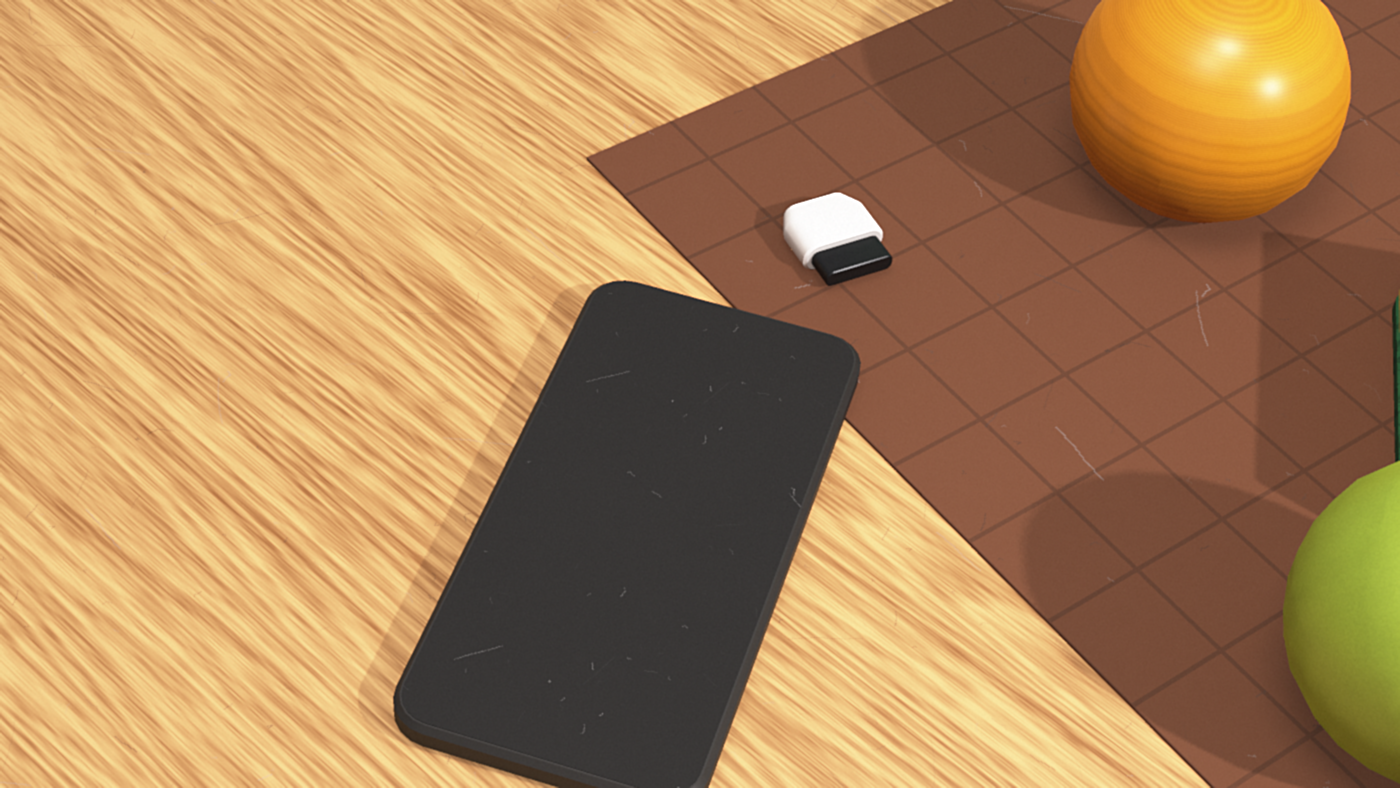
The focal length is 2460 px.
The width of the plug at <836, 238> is 0.025 meters.
